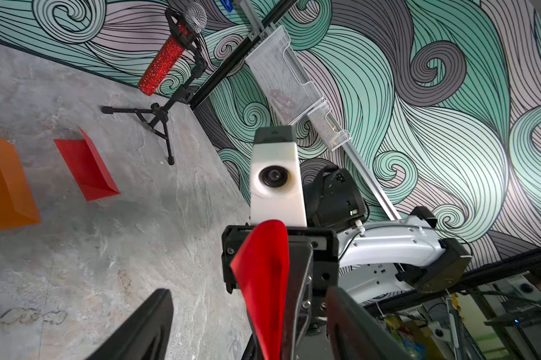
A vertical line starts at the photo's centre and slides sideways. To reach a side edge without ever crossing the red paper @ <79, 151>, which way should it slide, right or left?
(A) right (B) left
A
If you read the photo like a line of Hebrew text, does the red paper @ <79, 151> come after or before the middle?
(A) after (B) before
A
